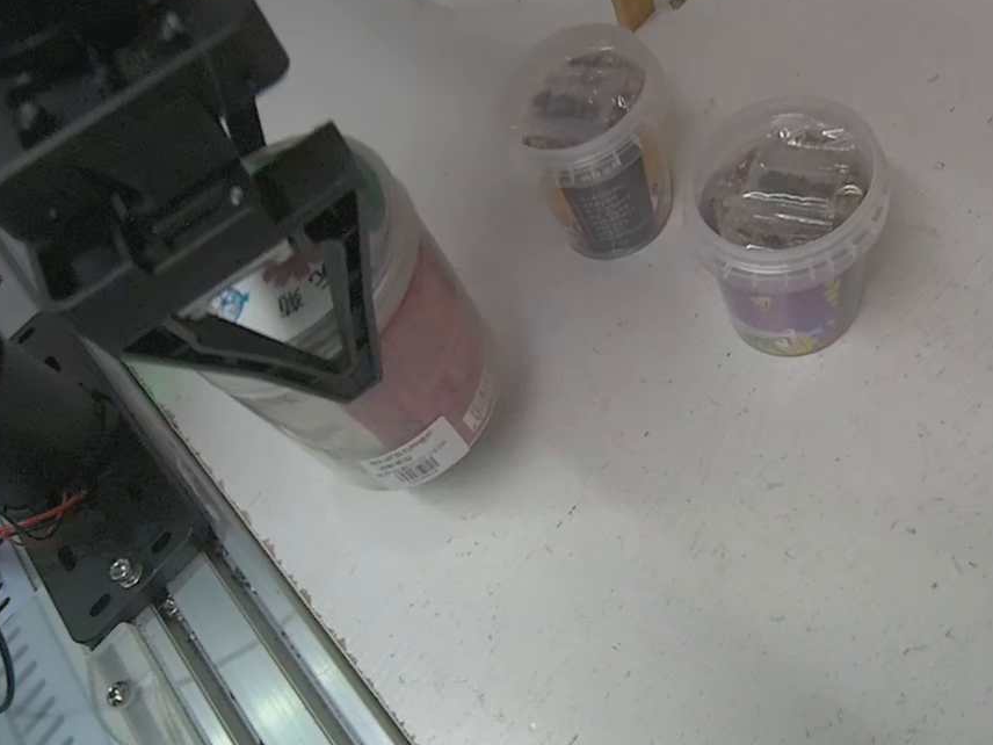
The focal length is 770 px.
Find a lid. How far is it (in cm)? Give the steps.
Location: (795, 180)
Edge pixels: (700, 185), (890, 196)
Size in the image = sqrt((890 - 700)**2 + (196 - 185)**2) = 190 px
Actual size ~ 6.2 cm
Distance from the camera = focal length * actual size / size in the image = 770 * 6.2 / 190 = 25.1 cm
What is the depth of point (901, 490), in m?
0.27
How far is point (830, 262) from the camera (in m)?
0.25
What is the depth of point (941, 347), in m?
0.29
